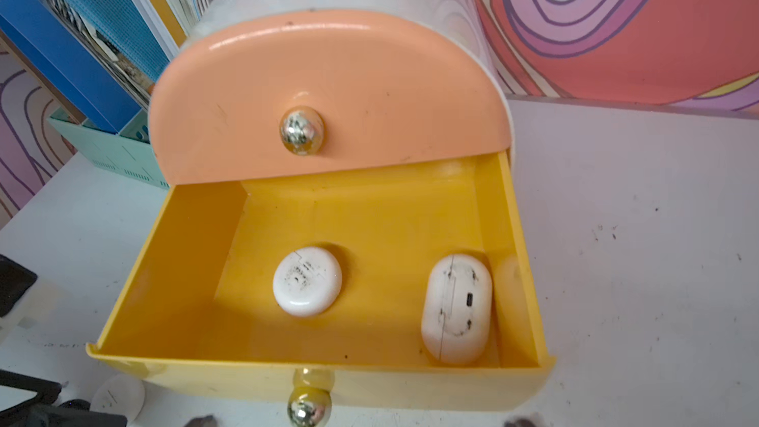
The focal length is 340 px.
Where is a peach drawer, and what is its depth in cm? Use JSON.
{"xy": [328, 92], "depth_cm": 16.9}
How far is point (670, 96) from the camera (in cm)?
43.4
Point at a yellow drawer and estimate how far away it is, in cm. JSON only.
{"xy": [520, 256], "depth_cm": 16.1}
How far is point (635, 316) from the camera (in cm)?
30.4
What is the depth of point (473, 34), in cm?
17.4
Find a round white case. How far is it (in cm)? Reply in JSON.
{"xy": [307, 281], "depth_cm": 24.6}
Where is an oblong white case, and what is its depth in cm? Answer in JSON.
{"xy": [456, 308], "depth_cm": 20.8}
